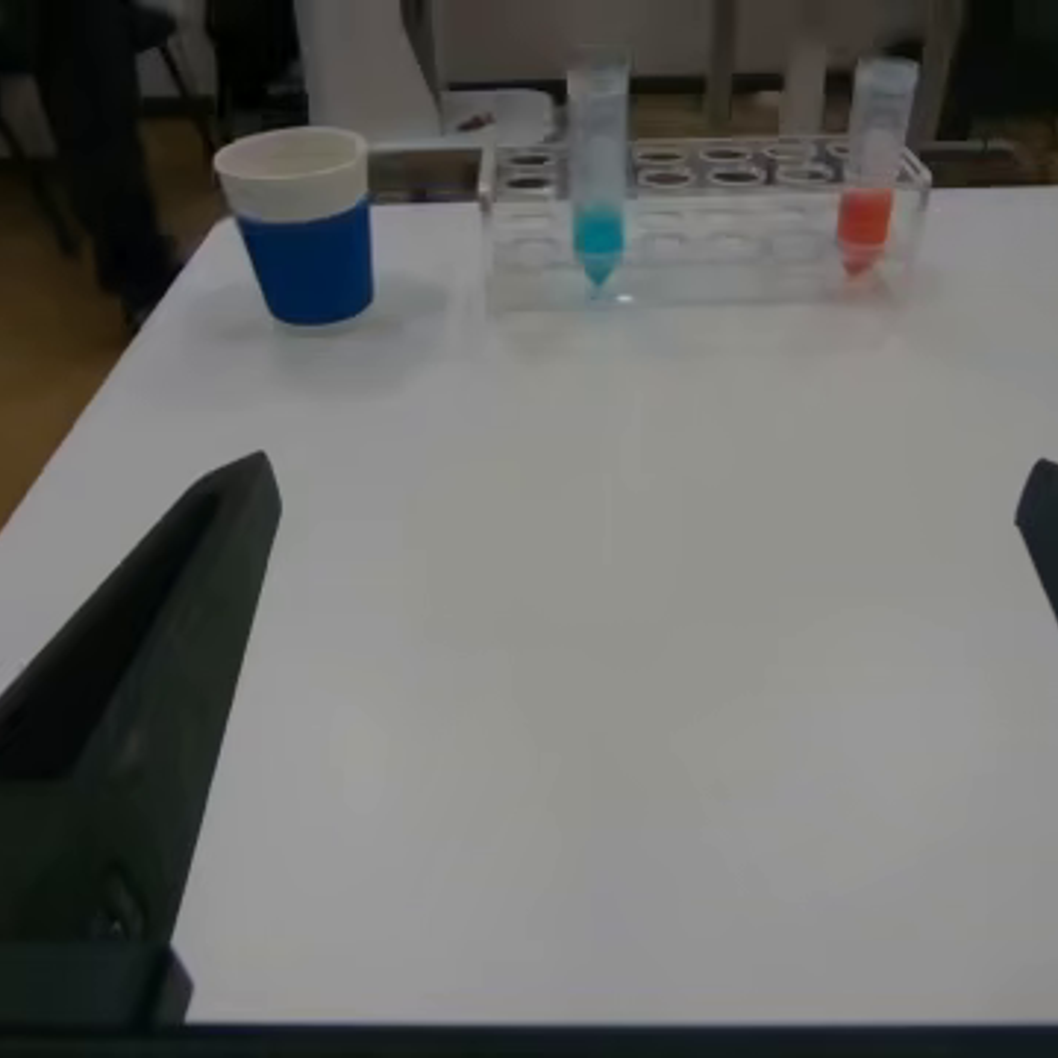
Input: Seen from the reverse side of a transparent slide of this photo, which side of the near-empty tube at (889, 74) is the blue cup at (286, 224) on: left or right?
Output: right
Input: To centre the blue cup at (286, 224) in the shot, which way should the camera pan, left or right?
Output: left
